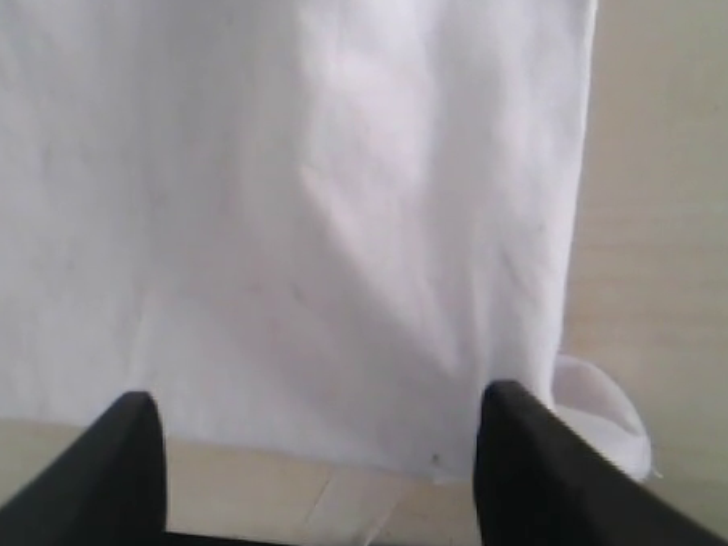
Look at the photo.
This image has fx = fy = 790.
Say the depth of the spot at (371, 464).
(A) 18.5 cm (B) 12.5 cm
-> (A)
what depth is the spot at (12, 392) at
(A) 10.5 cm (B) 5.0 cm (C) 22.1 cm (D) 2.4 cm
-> (C)
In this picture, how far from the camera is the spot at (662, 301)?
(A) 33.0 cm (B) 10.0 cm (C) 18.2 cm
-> (C)
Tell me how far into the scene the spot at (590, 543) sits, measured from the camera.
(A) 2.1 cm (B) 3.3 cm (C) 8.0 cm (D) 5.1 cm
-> (C)
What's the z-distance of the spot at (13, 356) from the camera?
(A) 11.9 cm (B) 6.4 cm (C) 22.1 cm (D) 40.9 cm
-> (C)
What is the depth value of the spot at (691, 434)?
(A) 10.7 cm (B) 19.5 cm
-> (B)
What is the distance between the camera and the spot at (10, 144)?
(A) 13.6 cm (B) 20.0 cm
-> (B)
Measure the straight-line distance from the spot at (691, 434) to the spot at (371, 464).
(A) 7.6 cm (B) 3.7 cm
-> (A)
